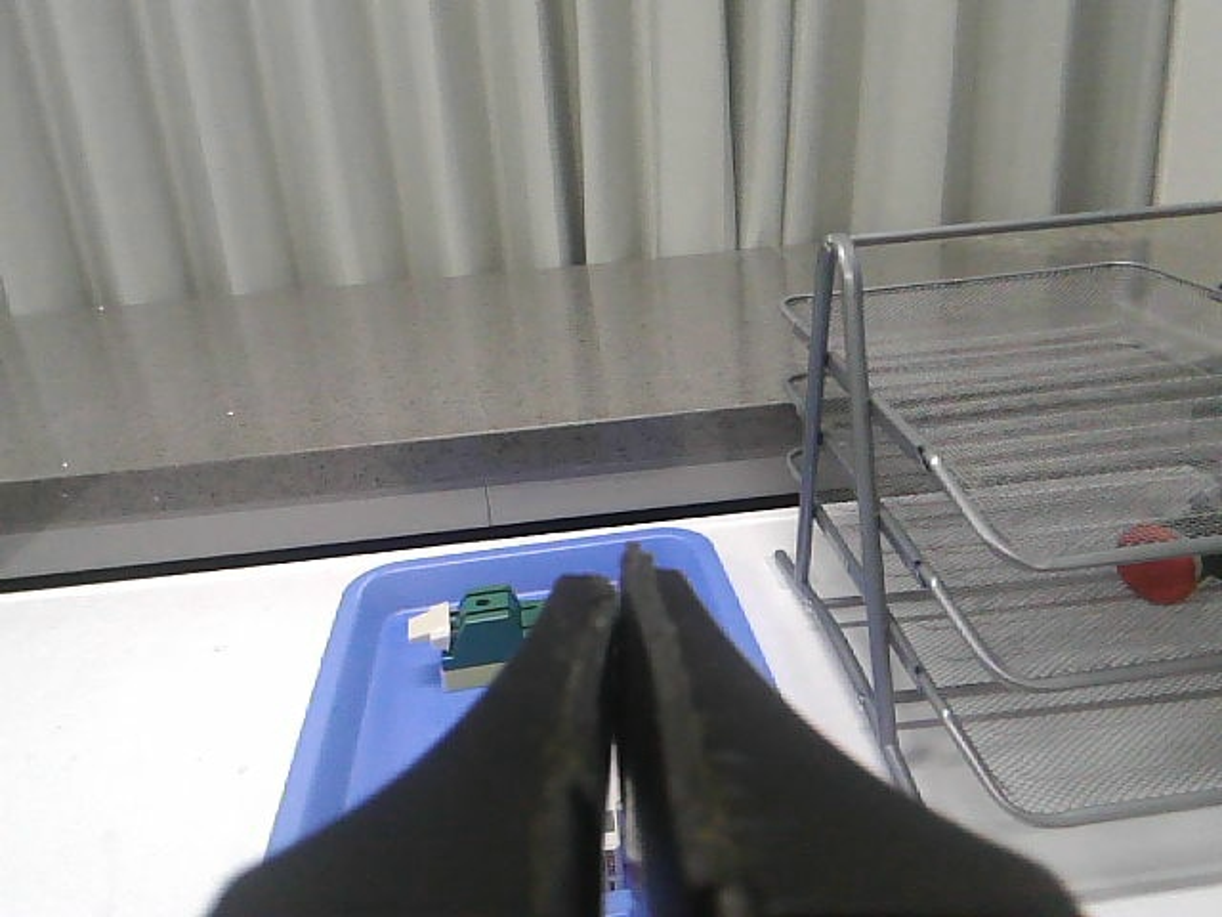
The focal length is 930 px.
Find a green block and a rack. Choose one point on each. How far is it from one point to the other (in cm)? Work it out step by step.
Green block: pixel (493, 627), depth ~ 57.2 cm
Rack: pixel (991, 363), depth ~ 61.4 cm
Difference across the image ~ 35.9 cm
Depth difference = 61.4 - 57.2 = 4.2 cm
Straight-line distance = sqrt(difference across the image**2 + depth difference**2) = sqrt(35.9**2 + 4.2**2) = 36.1 cm
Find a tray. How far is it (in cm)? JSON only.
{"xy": [363, 671], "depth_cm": 59.4}
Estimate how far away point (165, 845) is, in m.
0.487
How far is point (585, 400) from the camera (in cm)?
78.8
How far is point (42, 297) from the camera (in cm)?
124.4
